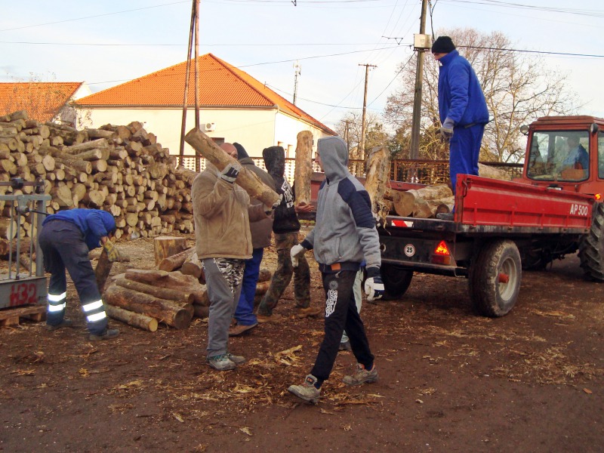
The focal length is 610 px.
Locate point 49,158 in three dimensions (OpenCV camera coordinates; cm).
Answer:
(-463, -125, 1110)

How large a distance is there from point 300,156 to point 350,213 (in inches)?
115

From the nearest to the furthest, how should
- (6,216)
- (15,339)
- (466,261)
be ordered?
(15,339) < (466,261) < (6,216)

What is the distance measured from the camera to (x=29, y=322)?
627cm

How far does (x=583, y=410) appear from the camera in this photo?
14.2 feet

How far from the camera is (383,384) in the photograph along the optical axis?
15.5 feet

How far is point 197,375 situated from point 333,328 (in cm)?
127

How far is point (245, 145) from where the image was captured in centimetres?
3619

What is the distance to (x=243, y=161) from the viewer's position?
6.08 metres

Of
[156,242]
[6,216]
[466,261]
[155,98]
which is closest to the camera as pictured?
[466,261]

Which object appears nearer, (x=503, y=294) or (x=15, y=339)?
(x=15, y=339)

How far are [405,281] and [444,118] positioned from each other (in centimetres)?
237

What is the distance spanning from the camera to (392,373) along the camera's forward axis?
5023mm

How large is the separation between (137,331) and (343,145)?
305 centimetres

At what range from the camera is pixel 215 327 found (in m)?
4.95

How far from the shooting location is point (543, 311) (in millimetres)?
7719

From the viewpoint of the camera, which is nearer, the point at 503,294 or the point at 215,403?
the point at 215,403

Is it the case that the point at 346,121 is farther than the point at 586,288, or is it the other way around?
the point at 346,121

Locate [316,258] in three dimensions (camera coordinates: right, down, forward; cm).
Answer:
(11, 24, 444)

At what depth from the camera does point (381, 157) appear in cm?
654

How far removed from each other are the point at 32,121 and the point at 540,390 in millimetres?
10123

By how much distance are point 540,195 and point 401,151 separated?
30.9 meters

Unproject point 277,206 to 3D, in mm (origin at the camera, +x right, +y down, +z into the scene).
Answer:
(-258, -210, 6355)
